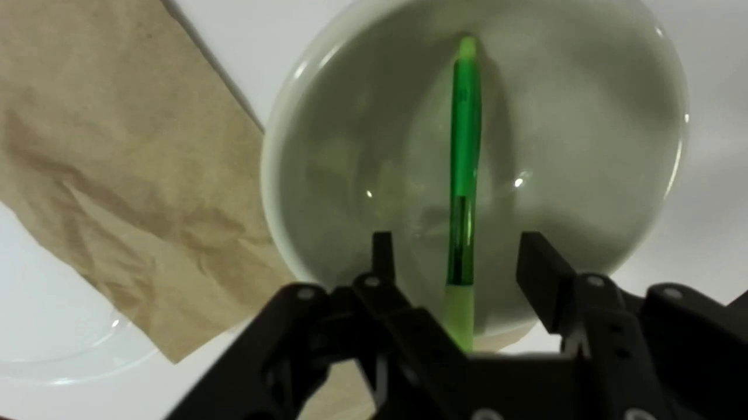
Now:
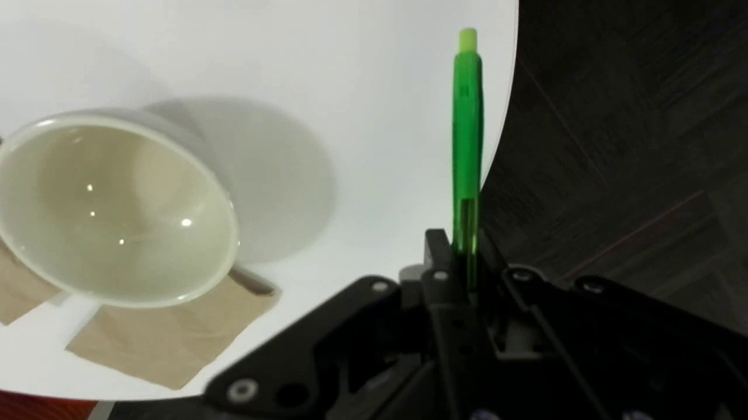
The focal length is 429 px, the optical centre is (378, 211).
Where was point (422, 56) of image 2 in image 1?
out of view
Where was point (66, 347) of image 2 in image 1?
hidden
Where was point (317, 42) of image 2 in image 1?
out of view
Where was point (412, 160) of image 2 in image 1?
out of view
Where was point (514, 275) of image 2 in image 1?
on the gripper
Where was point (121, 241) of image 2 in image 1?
hidden
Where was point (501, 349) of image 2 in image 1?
on the gripper
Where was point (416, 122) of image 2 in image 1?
out of view
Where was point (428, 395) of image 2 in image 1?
on the gripper
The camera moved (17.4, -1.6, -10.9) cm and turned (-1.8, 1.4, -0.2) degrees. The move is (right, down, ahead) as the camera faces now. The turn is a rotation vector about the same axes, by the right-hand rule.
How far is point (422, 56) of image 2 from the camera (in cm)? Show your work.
Match in image 1: out of view, so can't triangulate
Estimated depth: about 27.3 cm
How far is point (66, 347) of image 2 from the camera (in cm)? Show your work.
Match in image 1: hidden, so can't triangulate
Estimated depth: about 38.3 cm
